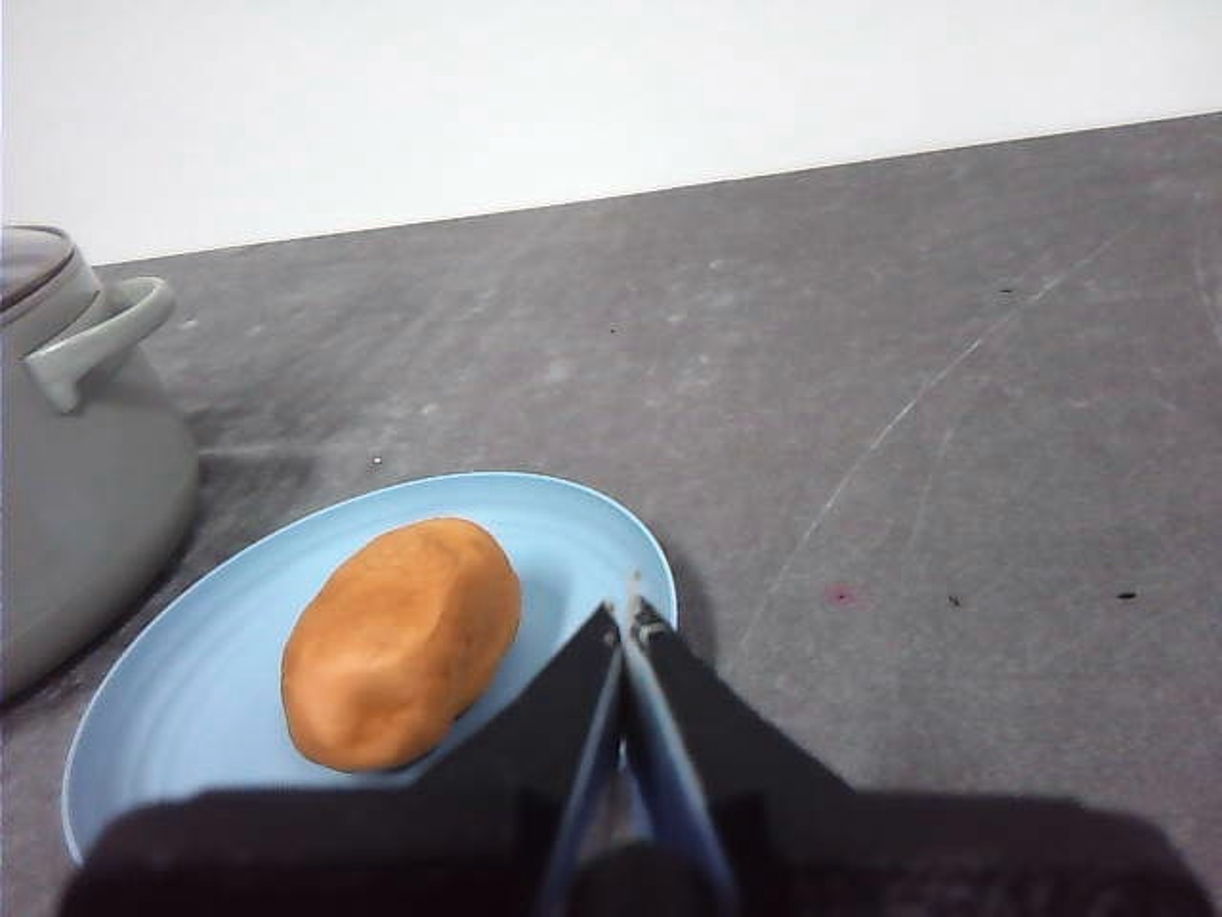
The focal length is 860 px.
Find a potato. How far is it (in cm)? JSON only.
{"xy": [401, 642], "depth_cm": 24.5}
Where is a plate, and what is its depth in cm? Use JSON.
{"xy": [172, 690], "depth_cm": 30.9}
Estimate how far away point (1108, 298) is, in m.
0.445
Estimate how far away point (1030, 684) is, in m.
0.258
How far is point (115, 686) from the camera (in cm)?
29.8
